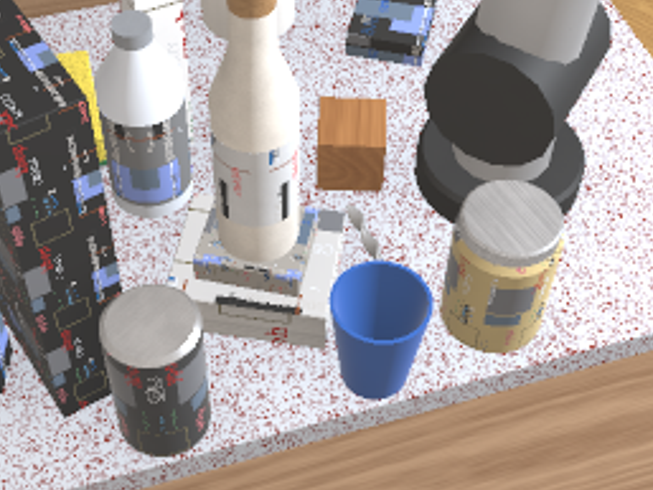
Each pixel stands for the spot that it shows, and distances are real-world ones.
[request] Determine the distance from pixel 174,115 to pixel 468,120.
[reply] 0.222 metres
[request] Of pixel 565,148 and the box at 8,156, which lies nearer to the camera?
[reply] the box at 8,156
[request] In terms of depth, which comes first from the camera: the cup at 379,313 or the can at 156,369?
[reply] the can
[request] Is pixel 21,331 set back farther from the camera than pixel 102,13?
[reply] no
